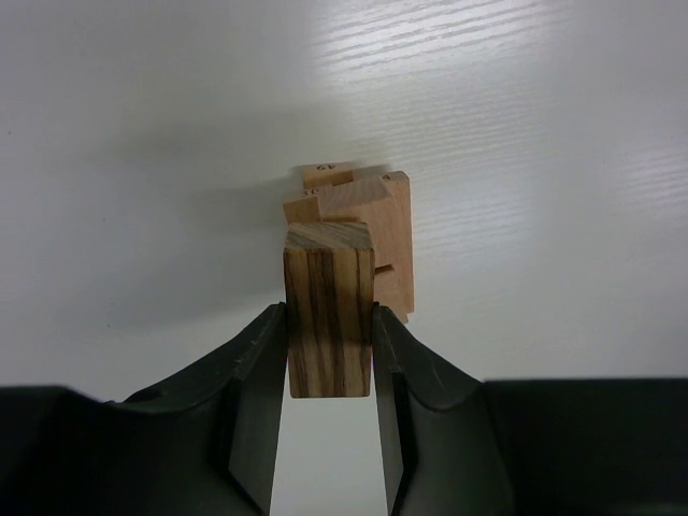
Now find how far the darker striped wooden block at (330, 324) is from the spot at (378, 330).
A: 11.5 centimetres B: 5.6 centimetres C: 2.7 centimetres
C: 2.7 centimetres
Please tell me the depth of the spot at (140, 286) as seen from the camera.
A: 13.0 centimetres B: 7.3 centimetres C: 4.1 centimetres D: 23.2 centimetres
D: 23.2 centimetres
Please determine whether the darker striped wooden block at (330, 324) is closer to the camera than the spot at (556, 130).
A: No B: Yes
B: Yes
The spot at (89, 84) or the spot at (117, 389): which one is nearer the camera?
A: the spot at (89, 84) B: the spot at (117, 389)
A: the spot at (89, 84)
